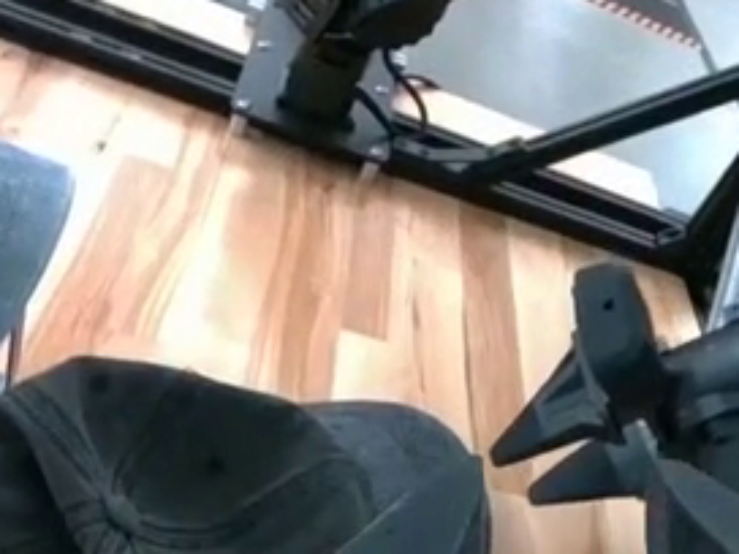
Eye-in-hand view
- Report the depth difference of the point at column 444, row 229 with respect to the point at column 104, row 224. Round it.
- 0.13 metres.
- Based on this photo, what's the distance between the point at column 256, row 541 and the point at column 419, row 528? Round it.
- 0.34 metres.
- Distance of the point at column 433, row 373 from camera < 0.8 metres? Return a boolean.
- True
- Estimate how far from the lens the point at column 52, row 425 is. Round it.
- 0.40 metres.
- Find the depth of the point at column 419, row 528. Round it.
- 0.08 metres.
